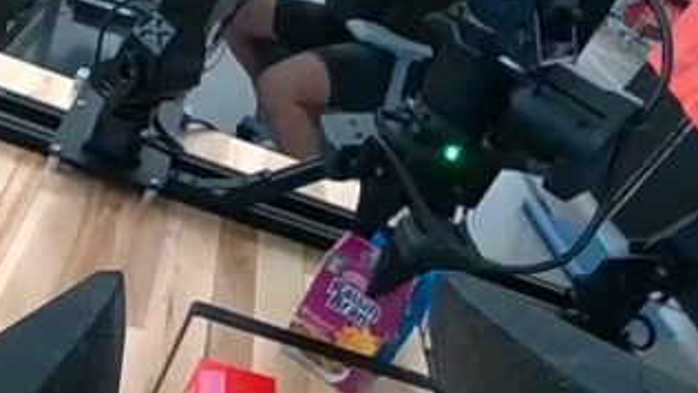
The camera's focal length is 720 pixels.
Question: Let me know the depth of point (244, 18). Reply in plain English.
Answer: Its depth is about 215.9 cm.

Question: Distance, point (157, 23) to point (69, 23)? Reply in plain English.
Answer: Estimated: 228.7 cm.

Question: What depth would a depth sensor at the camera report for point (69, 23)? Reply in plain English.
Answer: It's roughly 269.4 cm from the lens.

